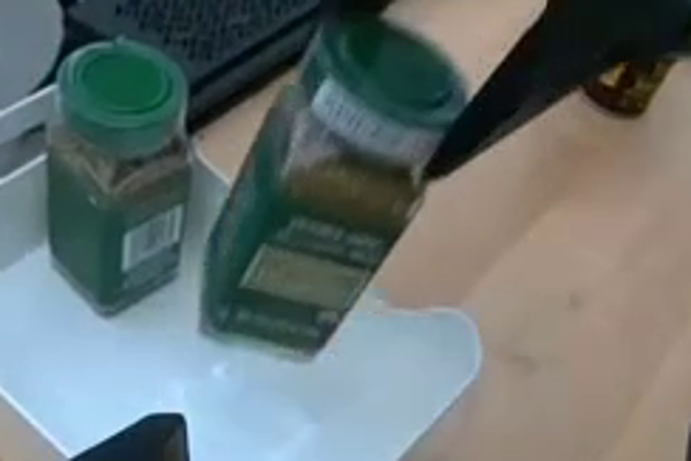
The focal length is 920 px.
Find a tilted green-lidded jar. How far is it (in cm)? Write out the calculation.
Pixel: (329, 188)
Edges: (249, 153), (405, 227)
Size in pixels = sqrt((405 - 249)^2 + (227 - 153)^2) = 173 px
True size ≈ 5.0 cm
Depth = focal length * true size / size in pixels = 920 * 5.0 / 173 = 26.6 cm
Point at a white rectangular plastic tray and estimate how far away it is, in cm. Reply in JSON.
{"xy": [358, 428], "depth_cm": 38.6}
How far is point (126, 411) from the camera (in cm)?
36.4
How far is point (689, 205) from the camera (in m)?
0.522
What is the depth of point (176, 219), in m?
0.367
